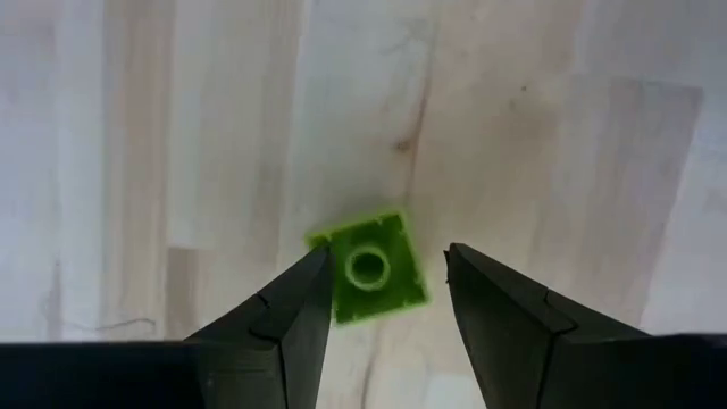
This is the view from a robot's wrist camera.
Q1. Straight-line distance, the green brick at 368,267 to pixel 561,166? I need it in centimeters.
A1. 7.5cm

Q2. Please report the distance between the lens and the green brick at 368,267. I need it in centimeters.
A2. 12.4cm

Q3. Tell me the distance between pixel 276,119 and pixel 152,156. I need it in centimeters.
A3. 5.0cm

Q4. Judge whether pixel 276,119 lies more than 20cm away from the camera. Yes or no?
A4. no

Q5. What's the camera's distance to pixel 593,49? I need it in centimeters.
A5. 12.0cm

